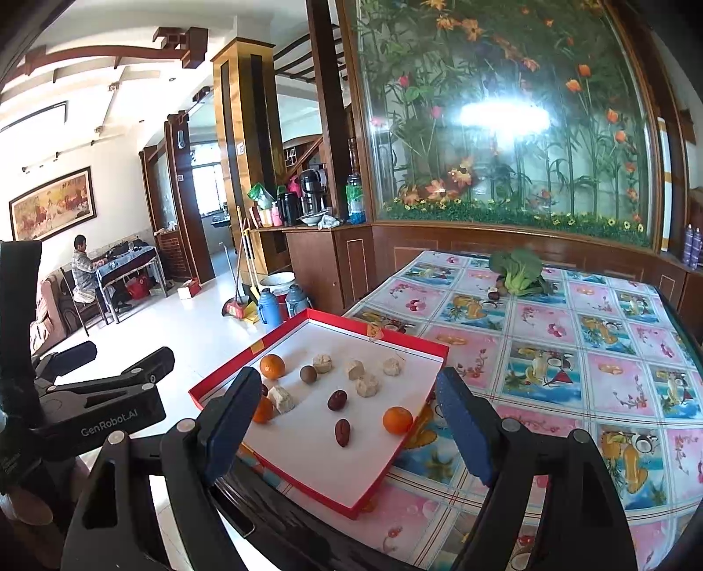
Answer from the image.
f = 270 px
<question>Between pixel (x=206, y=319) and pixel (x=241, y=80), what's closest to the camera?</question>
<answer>Pixel (x=241, y=80).</answer>
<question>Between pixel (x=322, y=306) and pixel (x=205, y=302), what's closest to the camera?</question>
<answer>Pixel (x=322, y=306).</answer>
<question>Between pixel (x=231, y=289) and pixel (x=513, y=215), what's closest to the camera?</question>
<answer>Pixel (x=513, y=215).</answer>
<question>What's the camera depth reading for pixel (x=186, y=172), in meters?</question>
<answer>Approximately 2.76 m.</answer>
